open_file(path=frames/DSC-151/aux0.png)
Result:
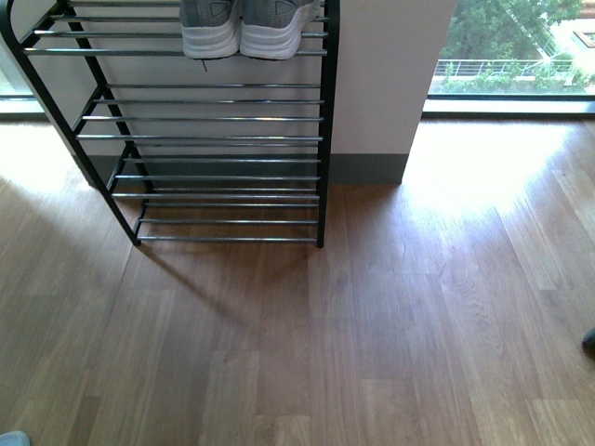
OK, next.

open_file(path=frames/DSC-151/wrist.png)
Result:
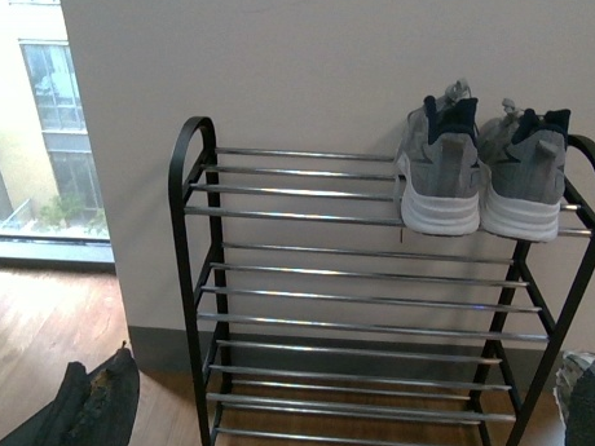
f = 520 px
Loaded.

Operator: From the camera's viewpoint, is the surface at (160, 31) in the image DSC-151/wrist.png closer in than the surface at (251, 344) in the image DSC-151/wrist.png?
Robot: yes
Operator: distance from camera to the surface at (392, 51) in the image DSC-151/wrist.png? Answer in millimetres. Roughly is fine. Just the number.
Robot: 638
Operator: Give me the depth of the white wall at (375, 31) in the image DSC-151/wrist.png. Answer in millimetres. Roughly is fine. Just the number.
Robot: 628
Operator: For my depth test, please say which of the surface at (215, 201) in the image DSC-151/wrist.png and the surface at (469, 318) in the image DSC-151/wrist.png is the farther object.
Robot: surface at (469, 318) in the image DSC-151/wrist.png
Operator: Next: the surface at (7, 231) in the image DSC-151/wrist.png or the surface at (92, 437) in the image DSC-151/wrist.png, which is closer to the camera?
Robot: surface at (92, 437) in the image DSC-151/wrist.png
